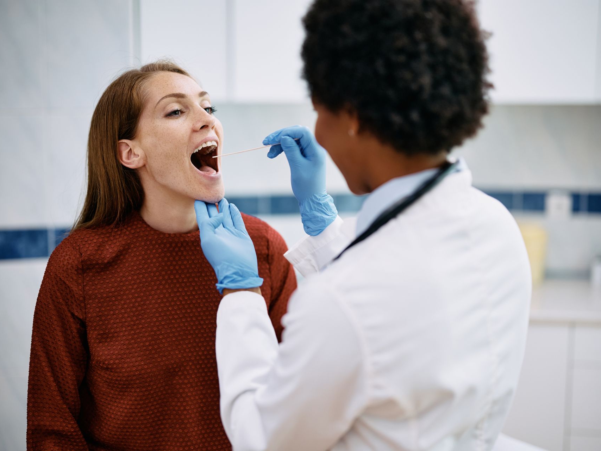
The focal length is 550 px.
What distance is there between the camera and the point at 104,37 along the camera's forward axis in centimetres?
205

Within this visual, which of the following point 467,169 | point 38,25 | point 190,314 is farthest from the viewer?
point 38,25

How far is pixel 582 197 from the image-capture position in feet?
8.80

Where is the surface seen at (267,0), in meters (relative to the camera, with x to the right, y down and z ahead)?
(-0.13, -0.91, 2.22)

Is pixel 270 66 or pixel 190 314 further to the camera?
pixel 270 66

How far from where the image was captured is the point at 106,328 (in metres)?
1.28

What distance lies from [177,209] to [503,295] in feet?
2.83

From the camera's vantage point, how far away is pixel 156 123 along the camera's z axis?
1.36m

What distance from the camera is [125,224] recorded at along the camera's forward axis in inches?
54.5

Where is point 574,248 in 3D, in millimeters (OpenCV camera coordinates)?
(1359, 114, 2710)

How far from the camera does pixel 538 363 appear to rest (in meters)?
2.25

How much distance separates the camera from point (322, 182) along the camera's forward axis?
4.61 ft

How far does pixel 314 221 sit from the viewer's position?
4.53ft

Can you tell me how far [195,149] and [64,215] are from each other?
98 centimetres

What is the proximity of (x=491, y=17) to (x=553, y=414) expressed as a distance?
168cm

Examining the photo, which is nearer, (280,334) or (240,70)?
(280,334)

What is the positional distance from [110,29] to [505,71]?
1602 mm

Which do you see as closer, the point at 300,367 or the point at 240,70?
the point at 300,367

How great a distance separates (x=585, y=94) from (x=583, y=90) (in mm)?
20

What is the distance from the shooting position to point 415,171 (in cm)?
85

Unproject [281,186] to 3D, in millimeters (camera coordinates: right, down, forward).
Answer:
(-95, -192, 2687)

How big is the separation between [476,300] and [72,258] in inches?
36.5

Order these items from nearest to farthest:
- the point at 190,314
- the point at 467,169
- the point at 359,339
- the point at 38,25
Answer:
the point at 359,339, the point at 467,169, the point at 190,314, the point at 38,25
